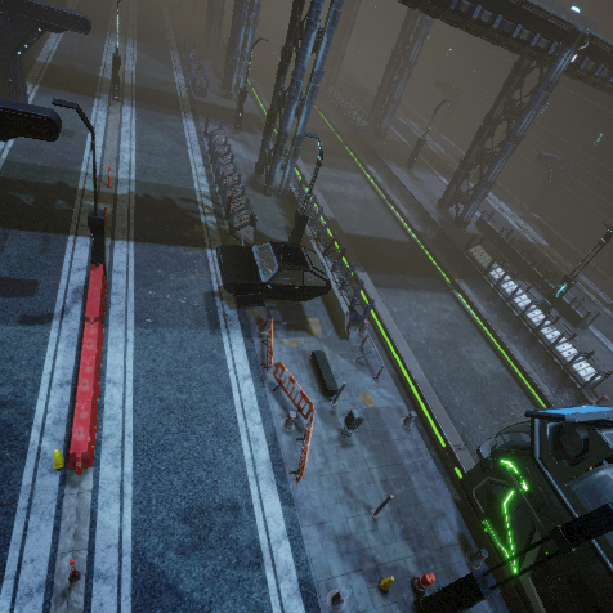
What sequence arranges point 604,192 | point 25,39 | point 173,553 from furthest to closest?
point 604,192, point 25,39, point 173,553

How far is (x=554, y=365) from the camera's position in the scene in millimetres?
19708

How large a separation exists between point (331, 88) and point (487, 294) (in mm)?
33264

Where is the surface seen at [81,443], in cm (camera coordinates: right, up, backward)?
(-511, -316, -950)

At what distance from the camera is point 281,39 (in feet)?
204

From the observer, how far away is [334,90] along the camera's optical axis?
44494 millimetres

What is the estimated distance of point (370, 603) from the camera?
9374 millimetres

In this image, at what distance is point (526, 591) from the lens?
10244mm

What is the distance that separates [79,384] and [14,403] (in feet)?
5.43

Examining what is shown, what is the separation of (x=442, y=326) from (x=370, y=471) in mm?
11001

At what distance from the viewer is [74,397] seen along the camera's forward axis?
1118 centimetres

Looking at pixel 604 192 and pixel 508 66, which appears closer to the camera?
pixel 604 192

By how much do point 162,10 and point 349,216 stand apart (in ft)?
137

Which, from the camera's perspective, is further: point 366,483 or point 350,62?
point 350,62

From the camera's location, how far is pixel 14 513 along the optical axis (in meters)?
8.81

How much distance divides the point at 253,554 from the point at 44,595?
4.12 m

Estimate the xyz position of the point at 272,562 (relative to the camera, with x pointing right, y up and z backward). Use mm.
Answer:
(-787, -6018, -9460)

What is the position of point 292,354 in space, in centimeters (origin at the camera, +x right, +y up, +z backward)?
(-46, -177, -1474)

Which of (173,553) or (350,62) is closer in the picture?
(173,553)

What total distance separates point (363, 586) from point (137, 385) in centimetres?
802

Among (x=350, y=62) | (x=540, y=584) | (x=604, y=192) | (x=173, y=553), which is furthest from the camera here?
(x=350, y=62)

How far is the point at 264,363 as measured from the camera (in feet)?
45.4

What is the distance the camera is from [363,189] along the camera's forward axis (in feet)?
104
